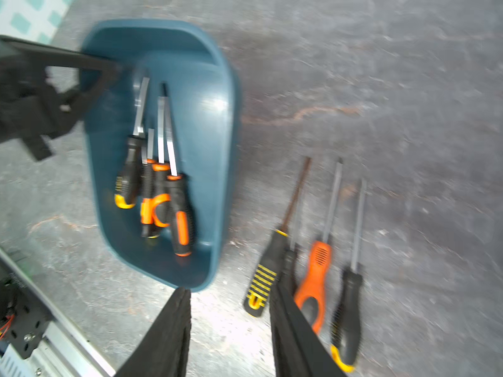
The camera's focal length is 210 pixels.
what move, relative to the hand itself, reaches the screwdriver at (346, 318)
Measure in inches. Return JSON. Use signs: + is right and down and forward. -> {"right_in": 4.5, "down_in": 4.8, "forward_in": 2.9}
